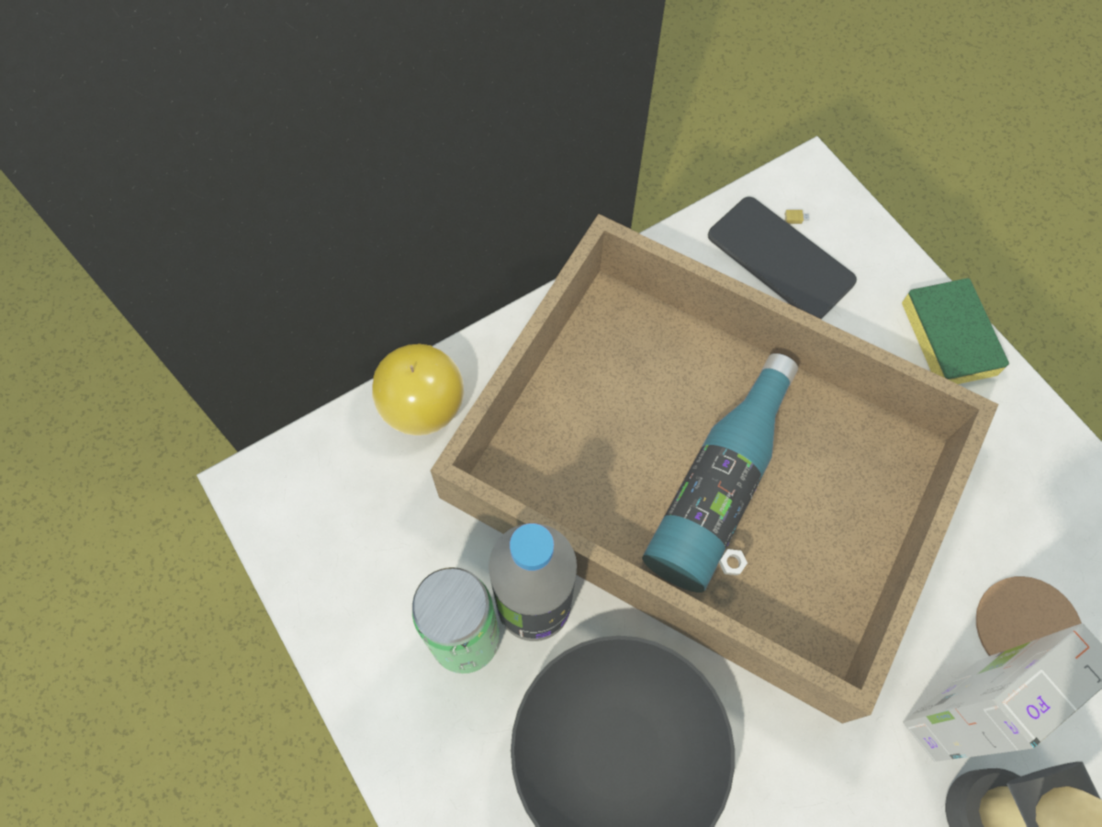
[request] How long would a straight line from the nut @ [726, 568] to the phone @ [781, 257] be?
(A) 13.7 inches (B) 19.1 inches
[reply] A
[request] Range to the bottle @ [720, 484]?
(A) 68.6 inches (B) 31.5 inches
[reply] B
[request] Would you say the point at [855, 446] sits under 20 inches away from the camera?
(A) Yes (B) No
[reply] B
[request] Need depth of the nut @ [726, 568] from the camera.
(A) 30.9 inches (B) 85.1 inches (C) 51.3 inches (D) 141.1 inches
[reply] A
[request] Could you check if the phone @ [781, 257] is closer to the camera than 20 inches?
(A) No (B) Yes
[reply] A
[request] I'd like to know which is nearer the camera: the point at [726, 532] or the box @ [1011, 697].
(A) the box @ [1011, 697] (B) the point at [726, 532]
[reply] A
